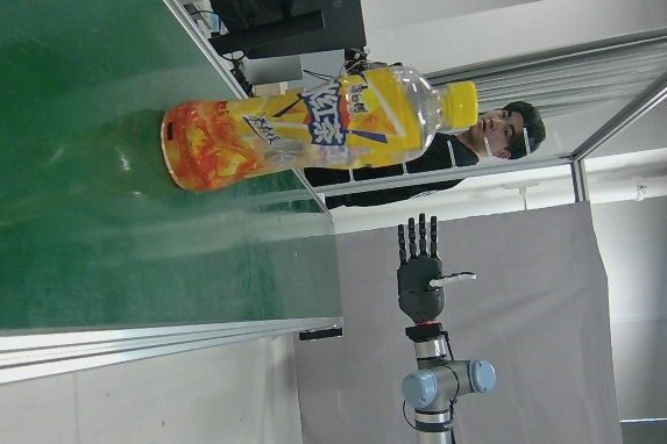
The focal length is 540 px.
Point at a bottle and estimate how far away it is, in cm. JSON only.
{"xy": [378, 116], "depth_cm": 36.2}
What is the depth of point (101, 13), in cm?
30.9
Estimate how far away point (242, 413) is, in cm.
114.6
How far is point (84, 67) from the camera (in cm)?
28.4
